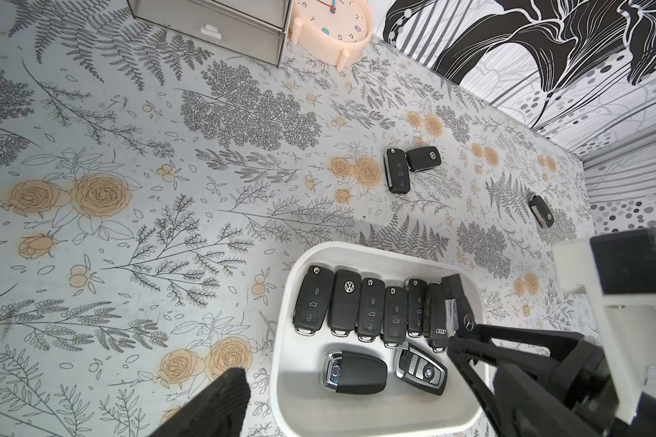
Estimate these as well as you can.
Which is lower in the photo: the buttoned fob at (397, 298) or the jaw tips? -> The jaw tips.
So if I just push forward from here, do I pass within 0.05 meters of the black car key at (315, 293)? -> Nope.
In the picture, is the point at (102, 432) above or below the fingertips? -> Below.
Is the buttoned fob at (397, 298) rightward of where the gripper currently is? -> Yep.
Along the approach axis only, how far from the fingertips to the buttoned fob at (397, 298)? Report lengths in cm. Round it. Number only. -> 19
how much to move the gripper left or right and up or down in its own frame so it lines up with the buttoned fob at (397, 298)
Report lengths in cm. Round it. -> right 4, down 13
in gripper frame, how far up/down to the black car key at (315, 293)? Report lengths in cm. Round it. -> down 10
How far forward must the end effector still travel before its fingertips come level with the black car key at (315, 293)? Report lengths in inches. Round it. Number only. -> 6
